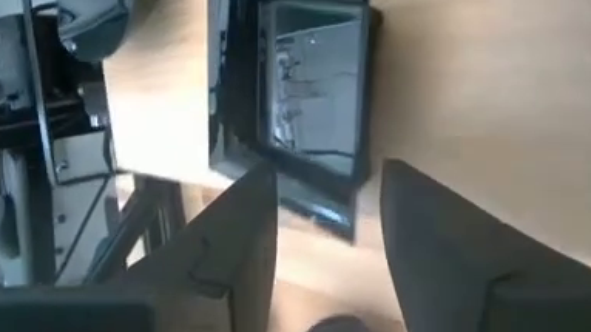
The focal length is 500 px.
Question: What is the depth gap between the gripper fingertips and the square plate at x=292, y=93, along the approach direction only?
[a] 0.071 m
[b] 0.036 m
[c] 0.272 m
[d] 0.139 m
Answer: [b] 0.036 m

